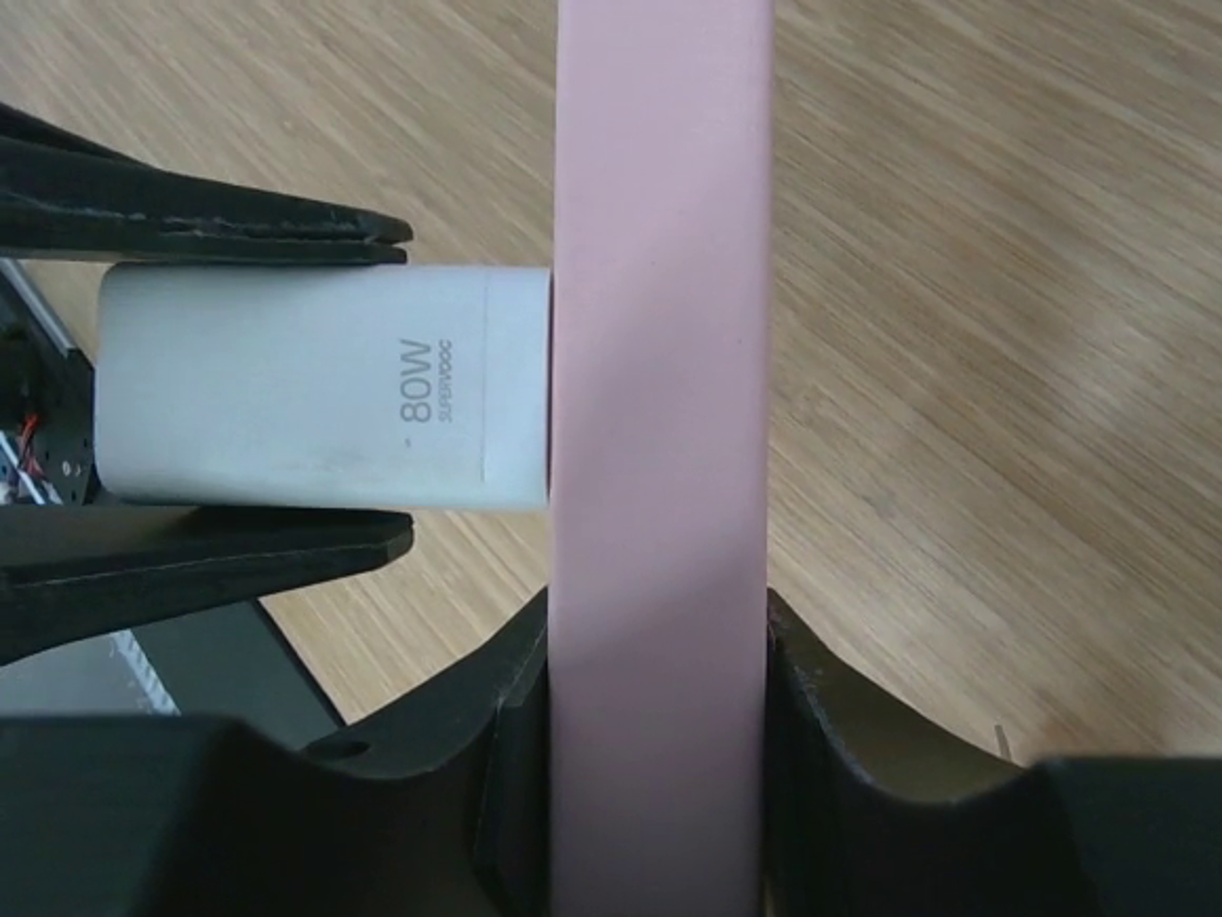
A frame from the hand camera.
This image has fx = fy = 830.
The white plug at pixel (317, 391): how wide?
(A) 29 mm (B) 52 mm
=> A
